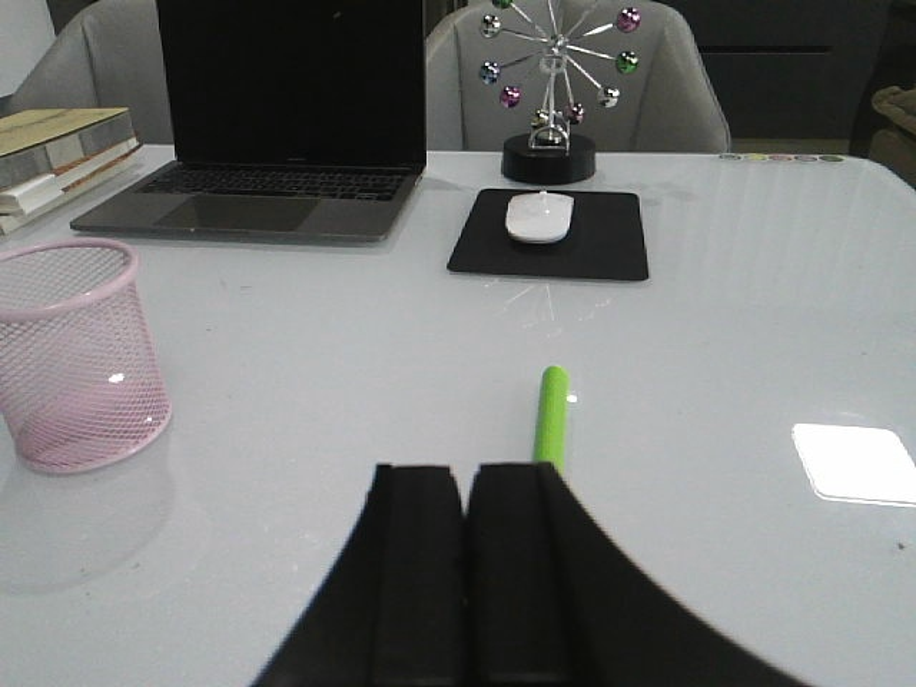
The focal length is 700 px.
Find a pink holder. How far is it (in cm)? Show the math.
Location: (83, 401)
Edges: (49, 244), (98, 466)
Apparent size = sqrt((98 - 49)^2 + (466 - 244)^2) = 227 px
Physical size: about 12.7 cm
Distance from the camera = focal length * physical size / apparent size = 700 * 12.7 / 227 = 39.2 cm
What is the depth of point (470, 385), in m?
0.435
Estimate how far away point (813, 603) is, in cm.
29.3
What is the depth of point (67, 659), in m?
0.280
